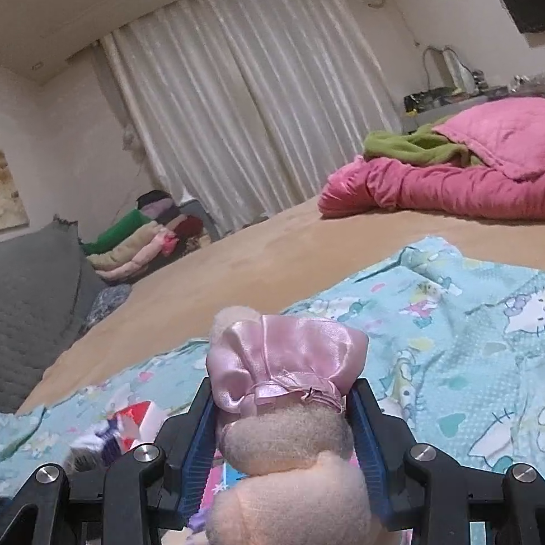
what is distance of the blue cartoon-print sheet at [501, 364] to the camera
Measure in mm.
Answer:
298 millimetres
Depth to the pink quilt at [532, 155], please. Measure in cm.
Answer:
54.9 centimetres
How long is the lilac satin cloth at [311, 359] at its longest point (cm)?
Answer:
5.2 centimetres
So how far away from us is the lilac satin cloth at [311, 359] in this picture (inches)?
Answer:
4.2 inches
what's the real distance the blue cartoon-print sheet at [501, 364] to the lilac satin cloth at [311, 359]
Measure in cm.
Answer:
28.6 centimetres
